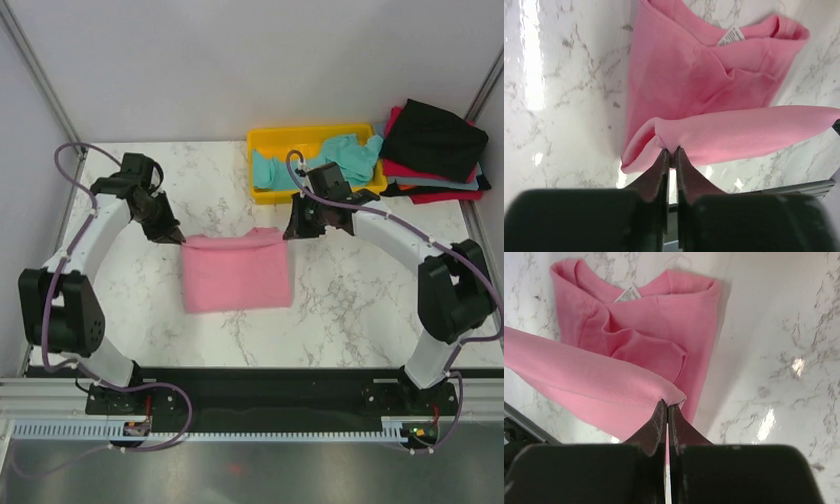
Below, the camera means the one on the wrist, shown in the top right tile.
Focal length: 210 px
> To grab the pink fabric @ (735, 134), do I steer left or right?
Right.
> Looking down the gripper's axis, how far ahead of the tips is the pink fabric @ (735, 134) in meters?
0.031 metres.
